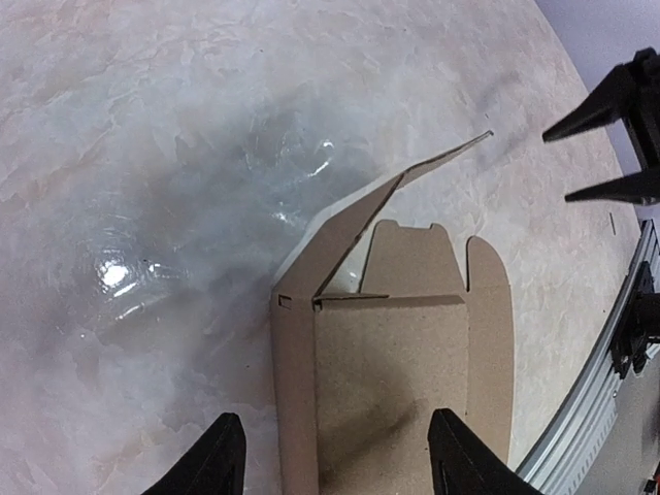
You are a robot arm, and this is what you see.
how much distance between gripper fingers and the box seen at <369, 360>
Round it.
Around 2 centimeters to the box seen at <369, 360>.
